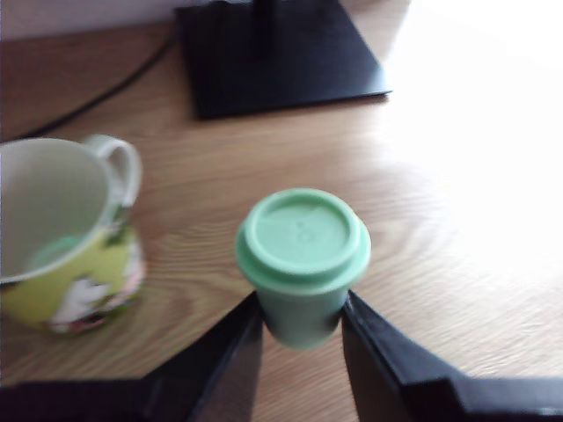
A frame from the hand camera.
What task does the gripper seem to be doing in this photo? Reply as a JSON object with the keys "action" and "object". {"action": "gripping", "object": "pale green capsule"}
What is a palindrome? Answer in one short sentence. A palindrome is a word or phrase that reads the same forwards and backwards.
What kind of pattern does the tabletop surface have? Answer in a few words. brown wood grain
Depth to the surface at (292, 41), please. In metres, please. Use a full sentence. The distance between the lens and the surface at (292, 41) is 0.405 metres.
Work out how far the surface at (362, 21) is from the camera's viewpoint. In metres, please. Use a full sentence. From the viewpoint of this photo, the surface at (362, 21) is 0.455 metres away.
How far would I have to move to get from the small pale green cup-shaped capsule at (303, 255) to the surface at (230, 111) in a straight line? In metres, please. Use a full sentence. The Euclidean distance from the small pale green cup-shaped capsule at (303, 255) to the surface at (230, 111) measures 0.273 metres.
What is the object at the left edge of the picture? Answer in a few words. a mug with a handle
